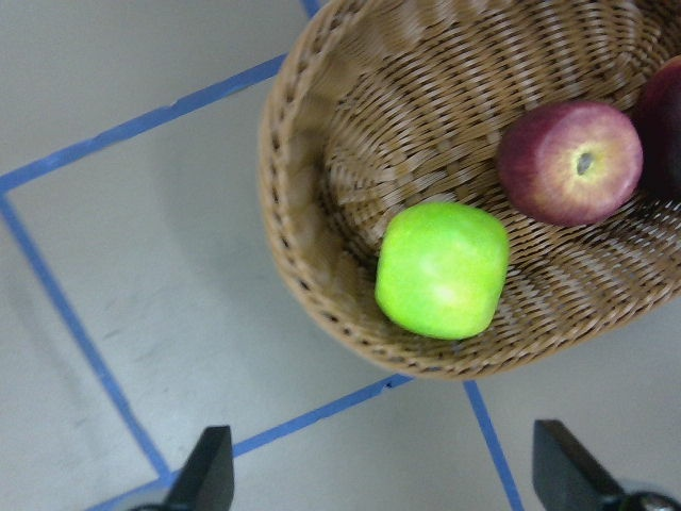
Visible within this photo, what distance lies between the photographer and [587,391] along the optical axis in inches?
15.41

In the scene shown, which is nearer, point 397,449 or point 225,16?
point 225,16

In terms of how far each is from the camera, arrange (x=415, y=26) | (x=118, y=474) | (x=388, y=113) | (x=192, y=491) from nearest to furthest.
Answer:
1. (x=192, y=491)
2. (x=415, y=26)
3. (x=388, y=113)
4. (x=118, y=474)

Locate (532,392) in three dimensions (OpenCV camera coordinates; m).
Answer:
(0.148, 0.107, 0.387)

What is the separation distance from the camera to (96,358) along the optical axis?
0.34m

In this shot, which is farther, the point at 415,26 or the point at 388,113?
the point at 388,113

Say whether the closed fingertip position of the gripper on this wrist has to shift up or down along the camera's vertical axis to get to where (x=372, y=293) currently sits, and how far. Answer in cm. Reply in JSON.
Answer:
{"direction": "up", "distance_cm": 3.2}

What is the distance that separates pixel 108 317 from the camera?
34.0cm

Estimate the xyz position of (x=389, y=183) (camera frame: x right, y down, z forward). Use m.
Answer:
(0.032, -0.049, 0.338)

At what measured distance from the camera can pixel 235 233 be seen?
1.110 ft

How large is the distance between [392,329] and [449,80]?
168 mm

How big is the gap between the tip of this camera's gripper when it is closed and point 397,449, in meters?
0.24

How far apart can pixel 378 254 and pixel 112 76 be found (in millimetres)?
208

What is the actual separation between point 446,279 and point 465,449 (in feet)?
0.59

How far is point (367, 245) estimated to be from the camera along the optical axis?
0.35m

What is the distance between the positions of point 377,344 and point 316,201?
0.345 ft

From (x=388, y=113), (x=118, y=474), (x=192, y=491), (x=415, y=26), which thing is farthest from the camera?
(x=118, y=474)

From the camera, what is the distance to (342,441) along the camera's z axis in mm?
377

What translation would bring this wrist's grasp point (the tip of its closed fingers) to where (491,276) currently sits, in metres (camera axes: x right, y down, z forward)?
(0.074, -0.046, 0.125)

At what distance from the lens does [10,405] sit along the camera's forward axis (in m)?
0.34

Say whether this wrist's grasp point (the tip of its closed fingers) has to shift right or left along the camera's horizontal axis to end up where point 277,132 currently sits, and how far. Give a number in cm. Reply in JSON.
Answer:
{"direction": "left", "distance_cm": 4.7}

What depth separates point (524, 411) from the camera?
1.277 ft

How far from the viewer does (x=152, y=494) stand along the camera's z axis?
1.210ft

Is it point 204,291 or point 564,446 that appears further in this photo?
point 204,291

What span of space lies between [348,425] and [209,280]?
151mm

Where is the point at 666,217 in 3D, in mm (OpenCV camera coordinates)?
(231, -27, 352)

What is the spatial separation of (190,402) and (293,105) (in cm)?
22.5
